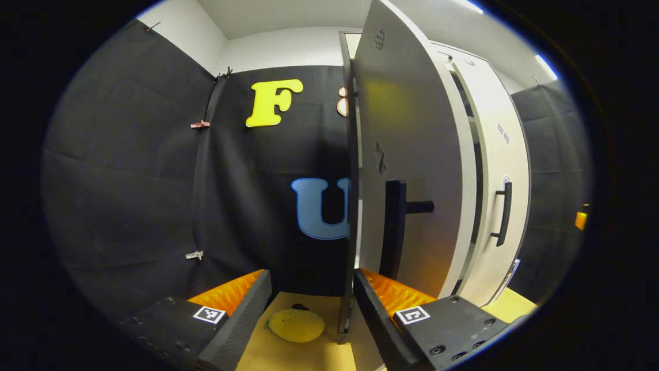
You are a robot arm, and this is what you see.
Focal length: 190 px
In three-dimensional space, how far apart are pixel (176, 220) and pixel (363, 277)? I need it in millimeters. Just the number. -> 860
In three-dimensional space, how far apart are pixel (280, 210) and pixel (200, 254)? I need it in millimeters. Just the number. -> 518
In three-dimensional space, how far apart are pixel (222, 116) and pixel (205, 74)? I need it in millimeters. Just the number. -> 356
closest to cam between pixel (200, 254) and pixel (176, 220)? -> pixel (176, 220)
